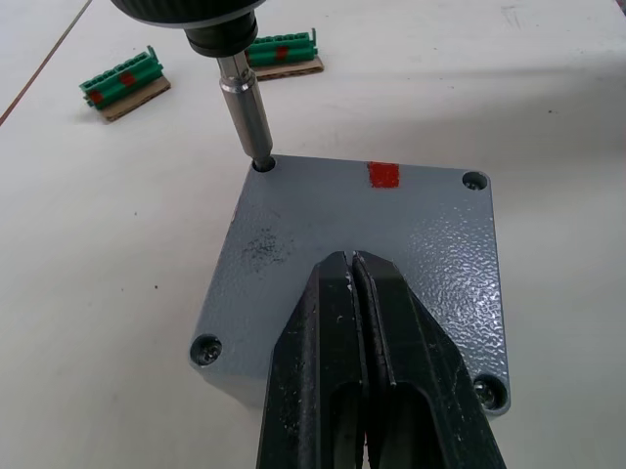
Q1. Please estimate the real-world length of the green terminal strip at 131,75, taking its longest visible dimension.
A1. 4.7 centimeters.

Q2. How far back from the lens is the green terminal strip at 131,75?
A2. 22.7 centimeters.

